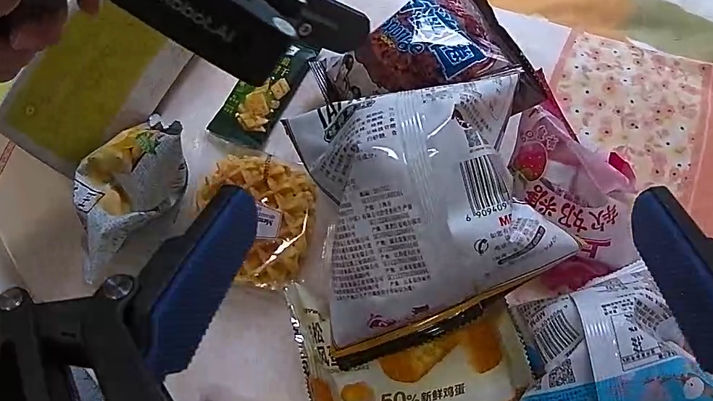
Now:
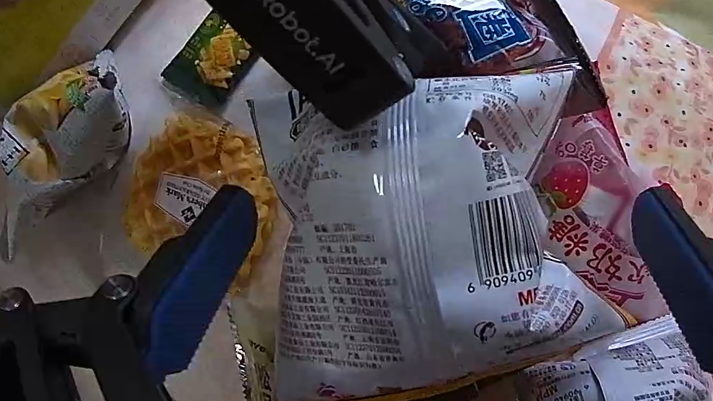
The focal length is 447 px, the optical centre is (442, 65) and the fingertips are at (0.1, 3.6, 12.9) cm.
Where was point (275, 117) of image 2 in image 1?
[310, 130]
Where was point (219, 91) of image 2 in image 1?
[258, 135]
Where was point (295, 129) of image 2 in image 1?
[328, 134]
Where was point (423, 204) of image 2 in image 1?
[431, 166]
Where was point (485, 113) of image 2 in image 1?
[462, 106]
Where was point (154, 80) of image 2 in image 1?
[202, 134]
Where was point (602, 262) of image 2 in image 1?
[569, 218]
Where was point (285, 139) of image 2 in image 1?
[321, 144]
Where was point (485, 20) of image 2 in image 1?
[451, 49]
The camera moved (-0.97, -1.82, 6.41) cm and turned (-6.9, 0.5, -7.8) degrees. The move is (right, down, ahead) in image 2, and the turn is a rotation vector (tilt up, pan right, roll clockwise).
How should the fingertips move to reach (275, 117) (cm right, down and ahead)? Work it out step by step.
In image 1: (310, 130)
Lens distortion: small
Corrected for the turn = (310, 130) rotated by (6.9, -0.5, 7.8) degrees = (303, 57)
Parallax in y = 57 - 117 = -60 px
Pixels from centre = 57 - 65 = -8 px
Depth = (focal length * move down - pixels from centre * move ahead) / parallax = (447 * (-1.82) - (-8) * 6.41) / (-60) = (-813.54 - (-51.28)) / (-60) = -762.26 / (-60) = 12.7 cm
Right of the camera ~ -5.0 cm
Down from the camera ~ 1.6 cm
From the fingertips = (right, down, depth) - fingertips = (-5.0, 1.6, 12.7) - (0.1, 3.6, 12.9) = (-5.1, -2.0, -0.2) cm
Between the fingers? no
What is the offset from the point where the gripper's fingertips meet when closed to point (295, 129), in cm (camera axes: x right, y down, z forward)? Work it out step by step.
In image 1: (328, 134)
Lens distortion: small
Corrected for the turn = (328, 134) rotated by (6.9, -0.5, 7.8) degrees = (320, 64)
Parallax in y = 64 - 129 = -65 px
Pixels from centre = 64 - 65 = -1 px
Depth = (focal length * move down - pixels from centre * move ahead) / parallax = (447 * (-1.82) - (-1) * 6.41) / (-65) = (-813.54 - (-6.41)) / (-65) = -807.13 / (-65) = 12.4 cm
Right of the camera ~ -4.2 cm
Down from the camera ~ 1.9 cm
From the fingertips = (right, down, depth) - fingertips = (-4.2, 1.9, 12.4) - (0.1, 3.6, 12.9) = (-4.3, -1.7, -0.5) cm
Between the fingers? no
